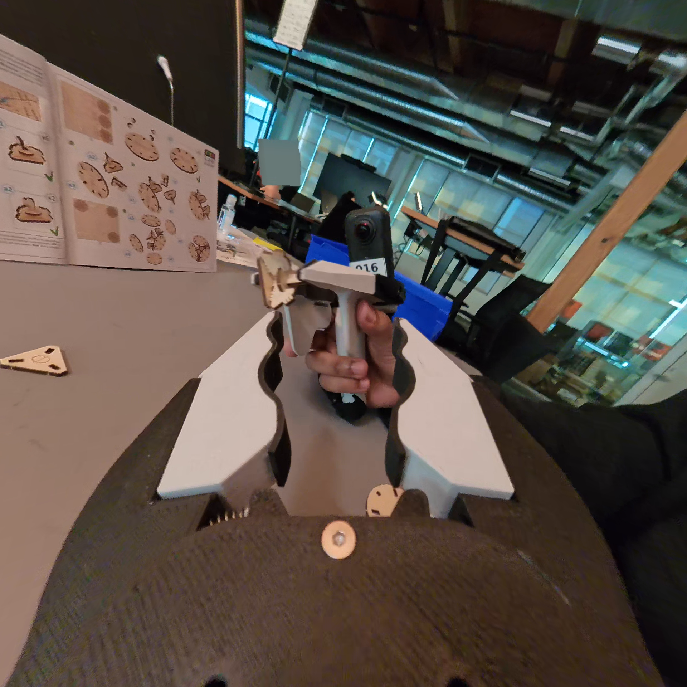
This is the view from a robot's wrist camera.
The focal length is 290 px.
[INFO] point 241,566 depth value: 47 millimetres
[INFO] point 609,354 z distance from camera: 4398 millimetres
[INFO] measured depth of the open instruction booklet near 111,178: 301 millimetres
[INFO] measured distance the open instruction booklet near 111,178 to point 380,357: 335 millimetres
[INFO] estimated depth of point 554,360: 4202 millimetres
